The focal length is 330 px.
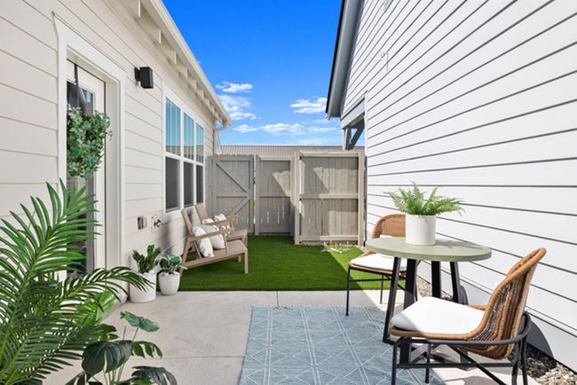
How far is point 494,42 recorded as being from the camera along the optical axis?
2.47m

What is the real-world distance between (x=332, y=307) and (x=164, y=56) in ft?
11.7

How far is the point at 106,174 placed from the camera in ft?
9.77

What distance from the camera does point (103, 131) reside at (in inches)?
96.1

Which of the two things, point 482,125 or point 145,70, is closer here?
point 482,125

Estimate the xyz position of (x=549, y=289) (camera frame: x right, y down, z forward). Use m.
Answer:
(1.55, 0.58, 1.96)

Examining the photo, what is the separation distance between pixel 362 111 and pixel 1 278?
19.6ft

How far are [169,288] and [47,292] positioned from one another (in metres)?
2.23

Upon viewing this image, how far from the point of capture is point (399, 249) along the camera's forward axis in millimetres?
1983

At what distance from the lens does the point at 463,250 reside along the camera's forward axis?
6.63 ft

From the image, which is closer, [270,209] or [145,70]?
[145,70]

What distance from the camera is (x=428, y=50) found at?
11.6 ft

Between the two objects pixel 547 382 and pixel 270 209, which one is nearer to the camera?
pixel 547 382

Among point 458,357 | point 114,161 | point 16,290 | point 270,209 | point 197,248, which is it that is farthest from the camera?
point 270,209

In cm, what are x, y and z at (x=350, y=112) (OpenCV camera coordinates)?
(138, -179, 734)

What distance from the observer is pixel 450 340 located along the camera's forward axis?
144cm

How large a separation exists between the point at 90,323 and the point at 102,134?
4.94 feet

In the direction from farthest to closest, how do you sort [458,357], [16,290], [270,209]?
[270,209] → [458,357] → [16,290]

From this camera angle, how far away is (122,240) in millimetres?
3080

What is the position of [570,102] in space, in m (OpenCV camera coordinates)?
(1.56, -0.50, 1.82)

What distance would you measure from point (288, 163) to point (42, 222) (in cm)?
662

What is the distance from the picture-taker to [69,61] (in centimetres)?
246

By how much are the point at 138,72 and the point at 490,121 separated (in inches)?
130
